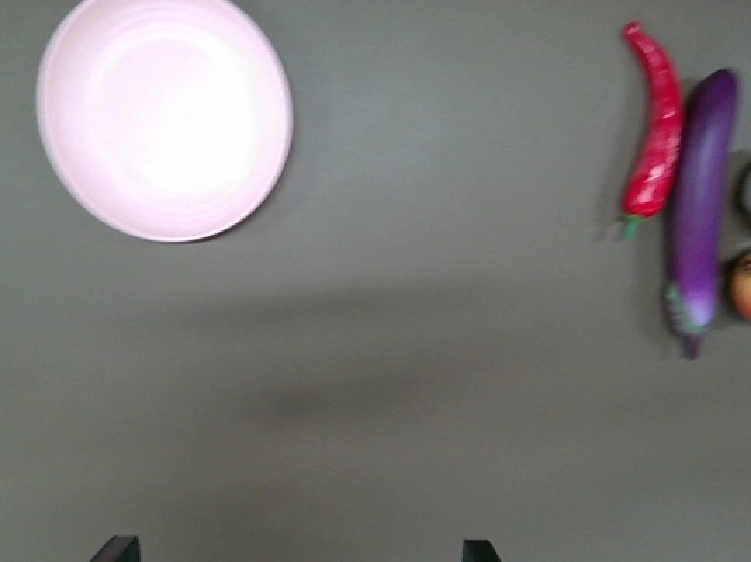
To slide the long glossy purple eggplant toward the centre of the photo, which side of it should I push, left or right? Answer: right
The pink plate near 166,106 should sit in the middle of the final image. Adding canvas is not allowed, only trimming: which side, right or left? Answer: right
